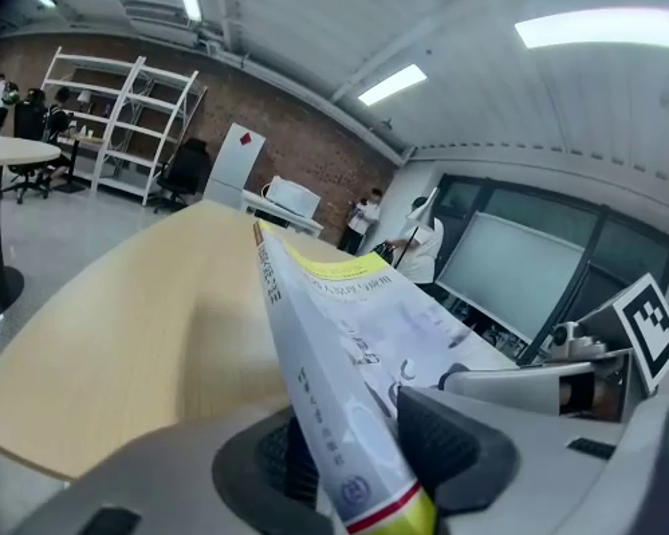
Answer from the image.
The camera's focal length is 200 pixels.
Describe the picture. A gripper holds a white and yellow book beside a light wooden table in a room with a brick wall, white shelves and a few people in the background.
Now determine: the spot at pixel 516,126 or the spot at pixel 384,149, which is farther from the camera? It would be the spot at pixel 384,149.
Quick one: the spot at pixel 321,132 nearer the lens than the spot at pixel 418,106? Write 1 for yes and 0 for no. 0
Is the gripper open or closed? Closed on a book.
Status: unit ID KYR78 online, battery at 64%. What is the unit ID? The unit ID is KYR78.
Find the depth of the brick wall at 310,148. 3.42 meters, roughly.
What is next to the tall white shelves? A black office chair is next to the tall white shelves.
